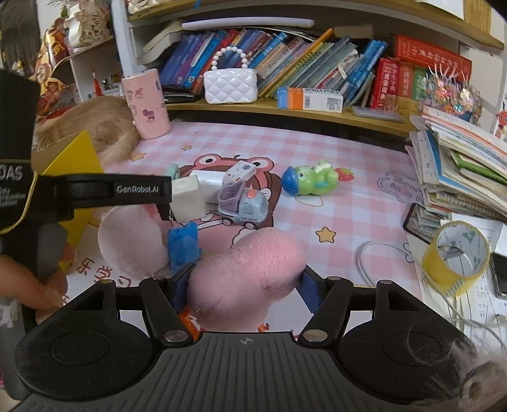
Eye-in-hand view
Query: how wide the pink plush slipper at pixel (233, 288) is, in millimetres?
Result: 37 mm
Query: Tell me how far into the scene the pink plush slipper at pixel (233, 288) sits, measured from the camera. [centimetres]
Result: 10.1 cm
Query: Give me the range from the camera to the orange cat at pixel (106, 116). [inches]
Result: 18.6 in
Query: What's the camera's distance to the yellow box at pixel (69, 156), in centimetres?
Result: 27.5 cm
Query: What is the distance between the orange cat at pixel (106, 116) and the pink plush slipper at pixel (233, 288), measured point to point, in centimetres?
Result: 56.5 cm
